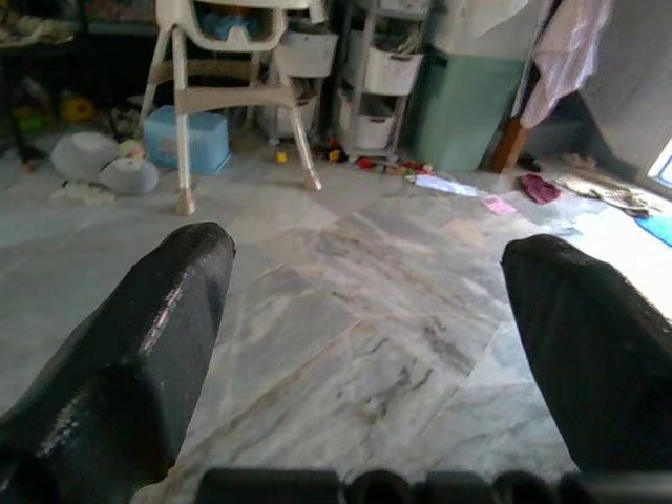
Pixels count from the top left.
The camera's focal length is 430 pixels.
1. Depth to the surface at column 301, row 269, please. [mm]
I'd estimate 1321mm.
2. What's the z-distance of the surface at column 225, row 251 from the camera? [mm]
I'd estimate 95mm.
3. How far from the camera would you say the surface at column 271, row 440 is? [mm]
It's 889mm away.
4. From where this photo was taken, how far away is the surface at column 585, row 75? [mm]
About 1803mm.
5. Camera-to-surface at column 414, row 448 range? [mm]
Estimated at 925mm.
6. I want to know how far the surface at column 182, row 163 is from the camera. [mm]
It's 1438mm away.
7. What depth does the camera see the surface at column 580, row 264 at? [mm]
I'd estimate 78mm.
